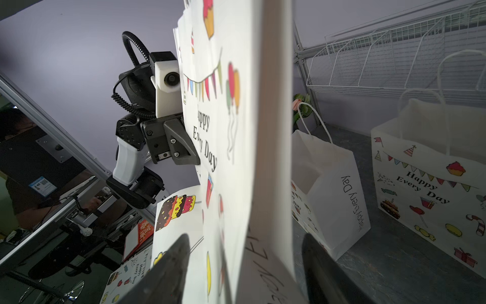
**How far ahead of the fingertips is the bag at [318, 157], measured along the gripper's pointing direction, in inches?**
13.9

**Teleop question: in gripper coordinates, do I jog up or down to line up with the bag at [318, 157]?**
down

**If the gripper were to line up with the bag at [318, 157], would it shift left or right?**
right

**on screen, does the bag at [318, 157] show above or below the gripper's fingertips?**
above

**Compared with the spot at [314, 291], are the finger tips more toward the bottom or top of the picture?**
top

